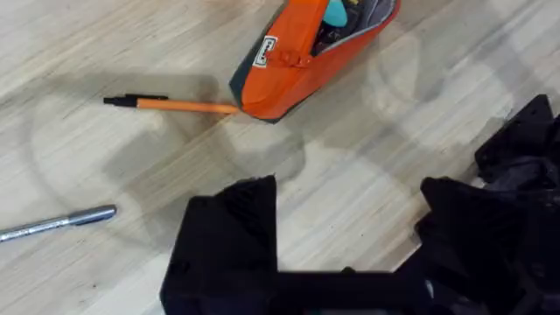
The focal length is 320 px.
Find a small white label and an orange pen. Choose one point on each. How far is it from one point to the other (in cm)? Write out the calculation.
Small white label: pixel (269, 43), depth ~ 35.8 cm
Orange pen: pixel (146, 101), depth ~ 35.0 cm
Offset across the image ~ 15.0 cm
Depth offset = 35.8 - 35.0 = 0.8 cm
Total distance = sqrt(offset across the image**2 + depth offset**2) = sqrt(15.0**2 + 0.8**2) = 15.0 cm
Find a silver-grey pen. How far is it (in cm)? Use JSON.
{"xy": [94, 214], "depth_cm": 34.3}
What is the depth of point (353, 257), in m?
0.487
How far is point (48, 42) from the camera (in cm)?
31.9
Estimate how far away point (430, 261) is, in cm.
55.1
